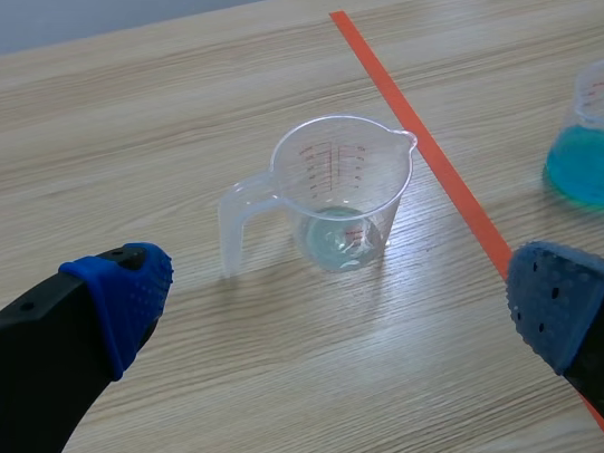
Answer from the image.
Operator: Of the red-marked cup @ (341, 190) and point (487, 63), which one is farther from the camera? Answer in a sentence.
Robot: Between point (487, 63) and the red-marked cup @ (341, 190), the object deeper in the scene is point (487, 63).
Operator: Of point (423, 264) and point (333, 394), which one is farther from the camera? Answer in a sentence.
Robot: Between point (333, 394) and point (423, 264), the object deeper in the scene is point (423, 264).
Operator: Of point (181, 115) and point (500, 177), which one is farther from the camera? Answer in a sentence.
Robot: Between point (500, 177) and point (181, 115), the object deeper in the scene is point (181, 115).
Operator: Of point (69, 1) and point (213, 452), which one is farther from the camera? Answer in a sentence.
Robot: Between point (213, 452) and point (69, 1), the object deeper in the scene is point (69, 1).
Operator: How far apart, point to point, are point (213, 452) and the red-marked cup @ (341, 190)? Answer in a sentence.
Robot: The distance of point (213, 452) from the red-marked cup @ (341, 190) is about 8.6 inches.
